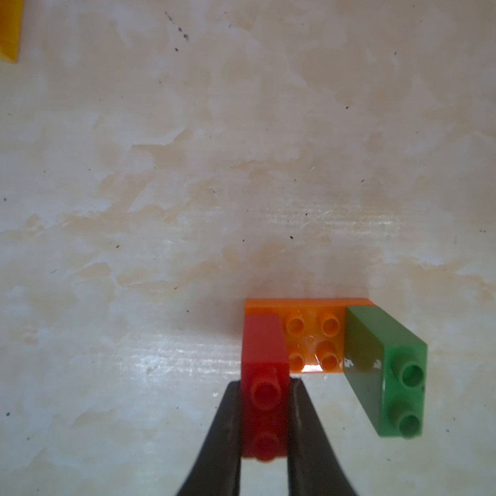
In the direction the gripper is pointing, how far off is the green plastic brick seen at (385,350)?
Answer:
0.007 m
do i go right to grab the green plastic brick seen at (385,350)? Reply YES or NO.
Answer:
YES
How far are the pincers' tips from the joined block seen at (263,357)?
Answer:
0.024 m
